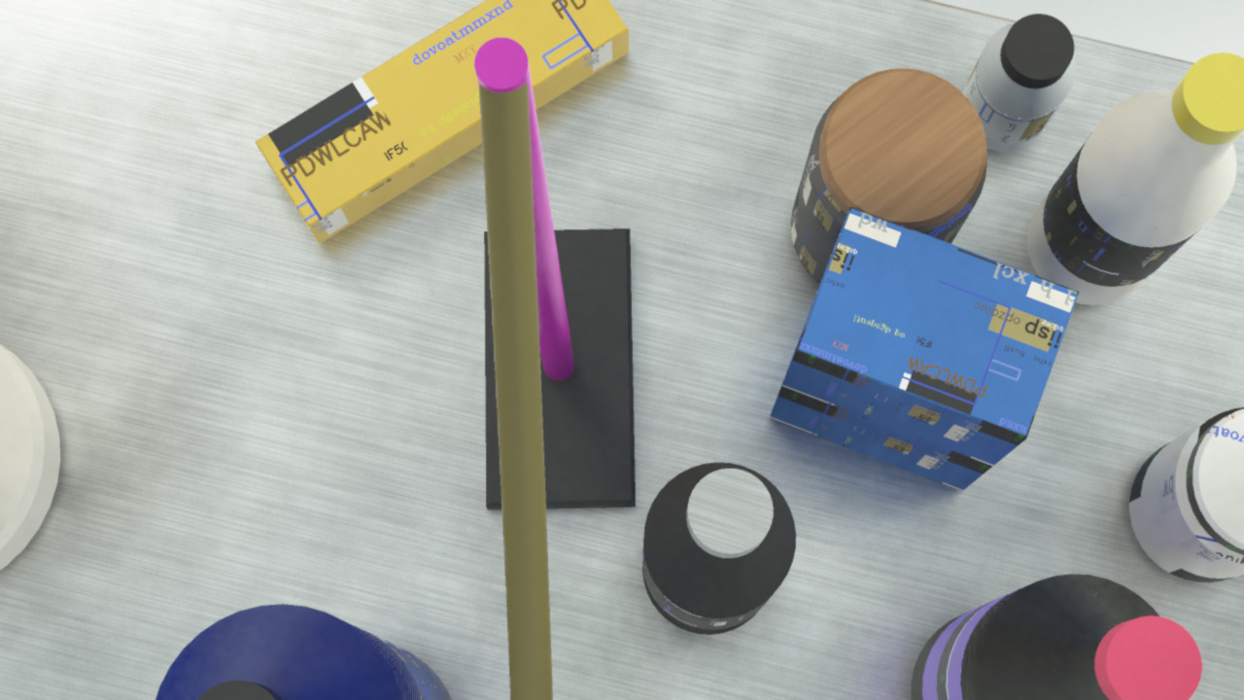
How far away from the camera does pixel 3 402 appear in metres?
0.959

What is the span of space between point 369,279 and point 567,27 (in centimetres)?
14.9

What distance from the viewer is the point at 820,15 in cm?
102.7

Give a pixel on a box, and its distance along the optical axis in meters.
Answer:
[922,352], 0.827 meters

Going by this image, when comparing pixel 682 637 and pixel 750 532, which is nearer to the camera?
pixel 750 532

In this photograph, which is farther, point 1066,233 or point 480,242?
point 480,242

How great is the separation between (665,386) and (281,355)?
179mm

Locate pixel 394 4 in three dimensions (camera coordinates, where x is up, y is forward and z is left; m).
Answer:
(0.166, 1.030, 0.109)

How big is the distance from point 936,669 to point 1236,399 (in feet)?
0.703

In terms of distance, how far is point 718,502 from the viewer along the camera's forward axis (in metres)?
0.752

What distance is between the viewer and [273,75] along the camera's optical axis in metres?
1.023

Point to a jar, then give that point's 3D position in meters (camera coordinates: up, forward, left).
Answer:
(890, 161), at (0.076, 0.870, -0.109)

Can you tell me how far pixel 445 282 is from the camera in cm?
100.4

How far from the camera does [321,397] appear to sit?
0.994 meters

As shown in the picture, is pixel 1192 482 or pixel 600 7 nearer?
pixel 1192 482

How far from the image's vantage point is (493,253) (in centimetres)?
58.6

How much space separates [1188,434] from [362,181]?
38.2 centimetres

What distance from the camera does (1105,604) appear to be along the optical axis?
2.491 ft

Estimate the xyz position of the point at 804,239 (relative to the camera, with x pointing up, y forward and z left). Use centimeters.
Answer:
(5.0, 96.5, -8.2)
